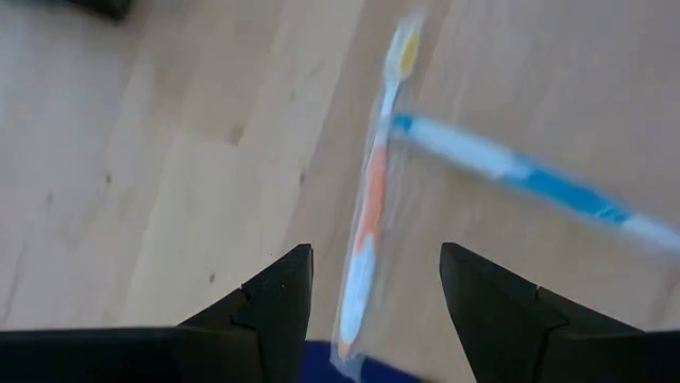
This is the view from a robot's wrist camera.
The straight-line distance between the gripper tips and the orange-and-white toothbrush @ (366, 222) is 8.3 centimetres.
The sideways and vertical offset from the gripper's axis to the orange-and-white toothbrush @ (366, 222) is 0.2 centimetres to the right and 2.5 centimetres down.
